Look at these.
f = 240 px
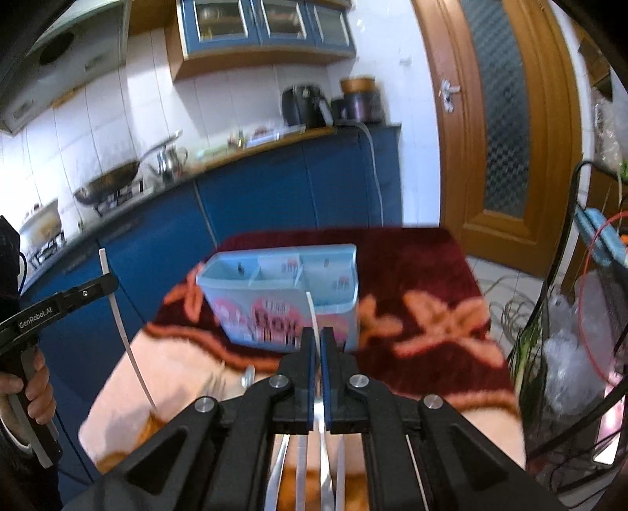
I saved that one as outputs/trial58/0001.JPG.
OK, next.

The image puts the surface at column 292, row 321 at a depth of 10.3 in.
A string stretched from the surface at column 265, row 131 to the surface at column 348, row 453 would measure 47.6 in.
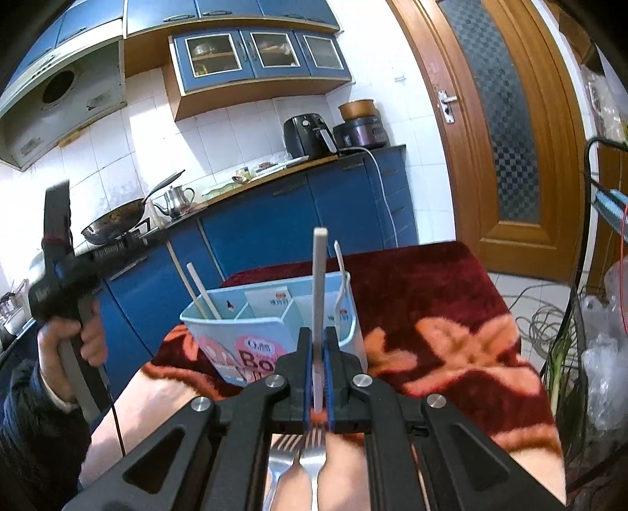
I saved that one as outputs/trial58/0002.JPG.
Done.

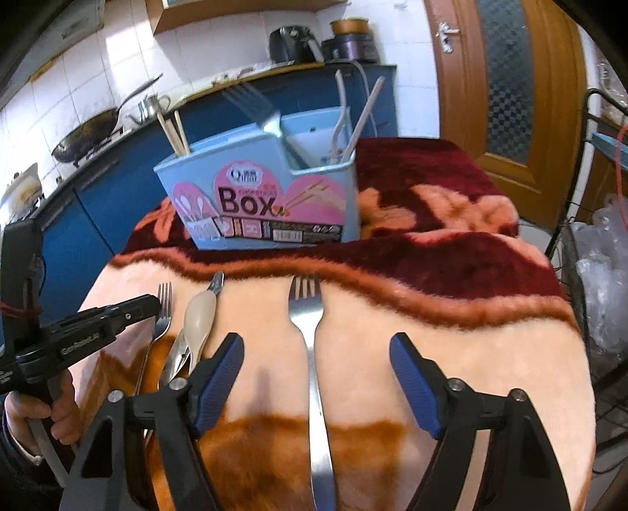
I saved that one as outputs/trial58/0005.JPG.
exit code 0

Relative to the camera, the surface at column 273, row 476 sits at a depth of 3.6 in.
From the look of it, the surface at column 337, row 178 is 6.7 in from the camera.
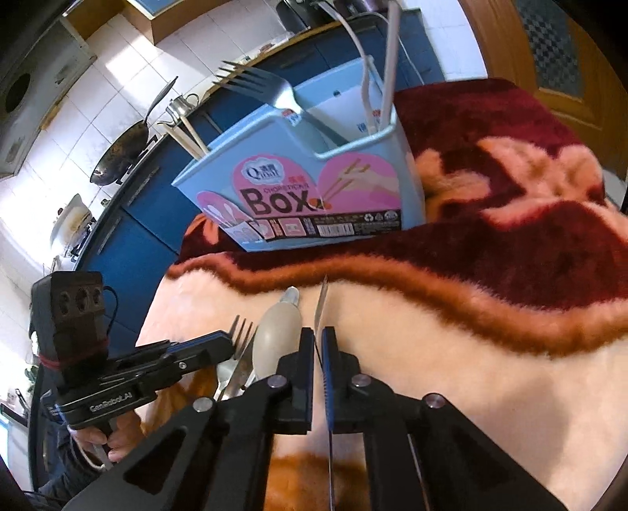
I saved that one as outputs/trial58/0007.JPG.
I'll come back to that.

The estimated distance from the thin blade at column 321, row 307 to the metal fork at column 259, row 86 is 6.5 in.
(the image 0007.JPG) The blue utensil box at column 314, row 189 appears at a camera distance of 5.7 in.
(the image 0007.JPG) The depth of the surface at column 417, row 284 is 5.0 in.
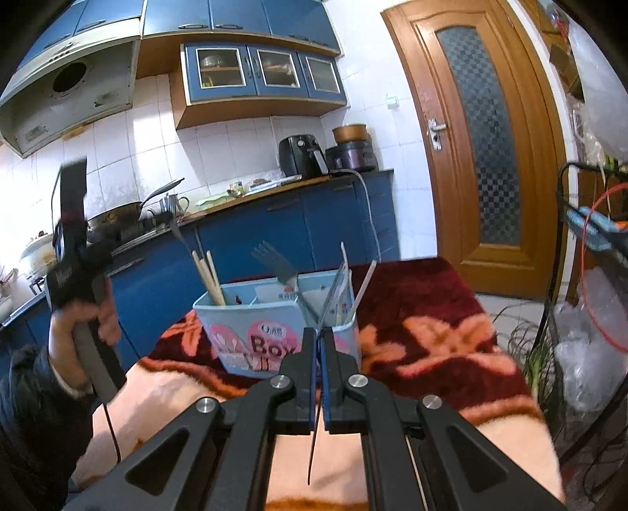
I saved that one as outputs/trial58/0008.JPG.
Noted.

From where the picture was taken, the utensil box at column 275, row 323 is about 9.4 in away.
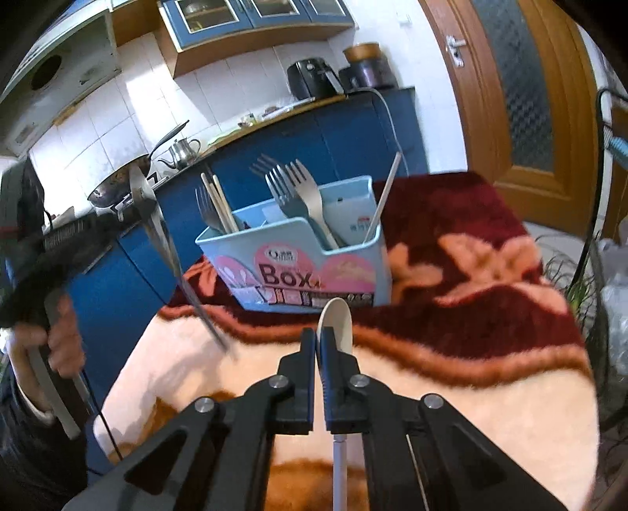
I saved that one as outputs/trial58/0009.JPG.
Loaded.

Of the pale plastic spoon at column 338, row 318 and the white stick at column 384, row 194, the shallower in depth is the pale plastic spoon.
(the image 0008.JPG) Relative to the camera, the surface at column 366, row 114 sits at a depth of 53.1 in.
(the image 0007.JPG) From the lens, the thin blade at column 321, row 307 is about 6.0 in away.
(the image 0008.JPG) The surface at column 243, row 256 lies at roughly 34.7 in from the camera.
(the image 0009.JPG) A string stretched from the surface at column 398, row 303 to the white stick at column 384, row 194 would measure 4.0 in.
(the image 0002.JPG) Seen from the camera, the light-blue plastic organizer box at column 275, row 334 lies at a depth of 7.8 in.
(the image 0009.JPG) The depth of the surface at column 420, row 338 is 7.0 in.
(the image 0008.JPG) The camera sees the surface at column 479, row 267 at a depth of 45.8 in.
